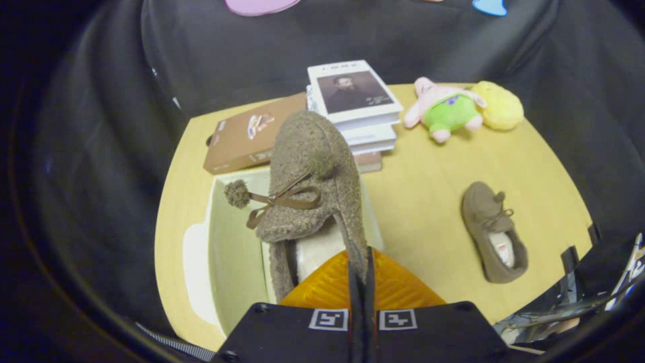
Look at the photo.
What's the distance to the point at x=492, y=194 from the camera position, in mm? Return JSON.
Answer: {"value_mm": 309}
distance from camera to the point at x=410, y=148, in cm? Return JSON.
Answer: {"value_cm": 48}
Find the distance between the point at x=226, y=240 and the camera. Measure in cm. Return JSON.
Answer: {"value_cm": 27}
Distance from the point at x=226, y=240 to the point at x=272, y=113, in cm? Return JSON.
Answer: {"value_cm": 36}
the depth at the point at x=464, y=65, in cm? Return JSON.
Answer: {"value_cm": 62}
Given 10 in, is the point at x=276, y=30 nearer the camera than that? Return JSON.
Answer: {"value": false}
